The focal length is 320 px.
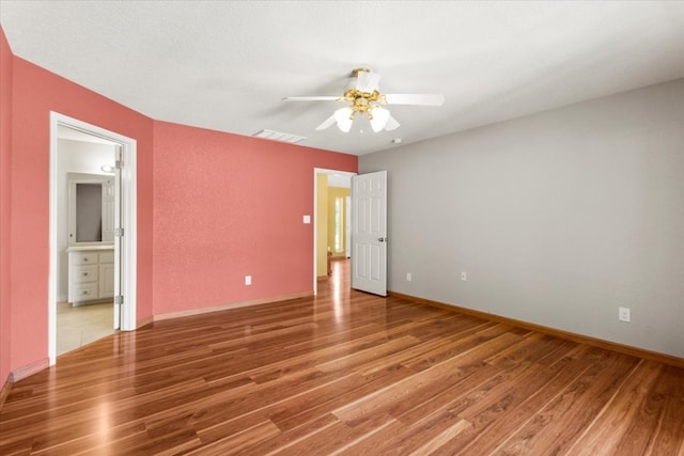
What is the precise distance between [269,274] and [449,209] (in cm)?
281

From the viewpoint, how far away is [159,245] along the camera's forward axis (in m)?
3.86

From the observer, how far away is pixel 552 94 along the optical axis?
304 cm

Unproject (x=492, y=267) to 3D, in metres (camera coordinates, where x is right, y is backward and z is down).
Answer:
(1.91, -4.01, 0.50)

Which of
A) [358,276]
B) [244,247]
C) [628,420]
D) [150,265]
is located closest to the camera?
[628,420]

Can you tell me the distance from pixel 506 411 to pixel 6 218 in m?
3.65

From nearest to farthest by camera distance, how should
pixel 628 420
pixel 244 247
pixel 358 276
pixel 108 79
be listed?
pixel 628 420
pixel 108 79
pixel 244 247
pixel 358 276

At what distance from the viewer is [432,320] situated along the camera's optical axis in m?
3.96

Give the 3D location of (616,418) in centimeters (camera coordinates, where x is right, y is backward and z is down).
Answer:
(172, -197, 119)

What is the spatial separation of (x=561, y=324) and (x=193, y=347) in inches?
150

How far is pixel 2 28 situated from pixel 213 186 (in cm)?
241

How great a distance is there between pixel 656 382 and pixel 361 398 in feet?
7.44

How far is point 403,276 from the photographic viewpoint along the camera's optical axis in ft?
16.9

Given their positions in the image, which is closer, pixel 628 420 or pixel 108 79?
pixel 628 420

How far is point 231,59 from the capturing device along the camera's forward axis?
7.76 feet

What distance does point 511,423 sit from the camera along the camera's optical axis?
1.92 m

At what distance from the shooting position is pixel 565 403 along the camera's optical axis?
2135mm

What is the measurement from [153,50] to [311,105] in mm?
1439

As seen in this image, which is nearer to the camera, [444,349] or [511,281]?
[444,349]

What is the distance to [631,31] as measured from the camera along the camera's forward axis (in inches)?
79.7

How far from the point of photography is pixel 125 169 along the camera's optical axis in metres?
3.46

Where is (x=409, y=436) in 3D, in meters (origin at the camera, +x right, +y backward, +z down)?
(0.39, -1.80, 1.19)

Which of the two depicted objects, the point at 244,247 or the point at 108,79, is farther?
the point at 244,247
